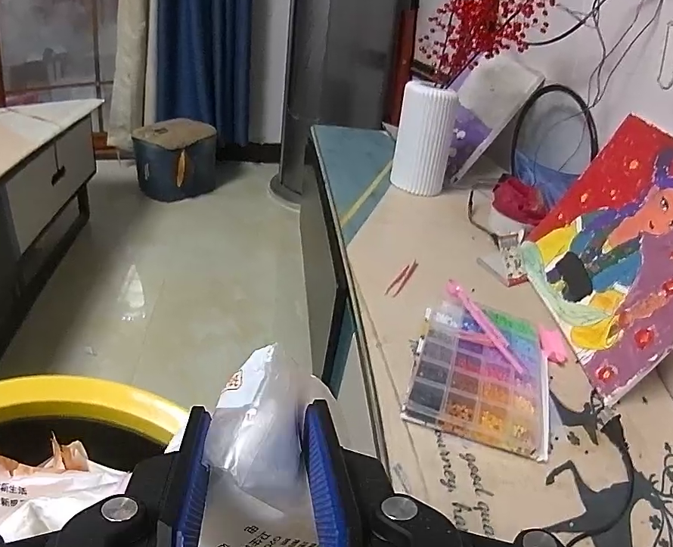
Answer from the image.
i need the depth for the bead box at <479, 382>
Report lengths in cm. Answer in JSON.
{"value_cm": 41.4}
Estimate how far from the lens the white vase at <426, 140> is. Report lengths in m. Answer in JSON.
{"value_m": 0.786}
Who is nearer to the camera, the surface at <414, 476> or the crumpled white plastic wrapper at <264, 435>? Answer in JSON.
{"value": "crumpled white plastic wrapper at <264, 435>"}
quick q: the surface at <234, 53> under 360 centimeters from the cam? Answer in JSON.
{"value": true}
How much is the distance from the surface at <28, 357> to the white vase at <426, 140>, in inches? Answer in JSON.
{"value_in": 38.6}
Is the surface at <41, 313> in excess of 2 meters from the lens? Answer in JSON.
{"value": false}
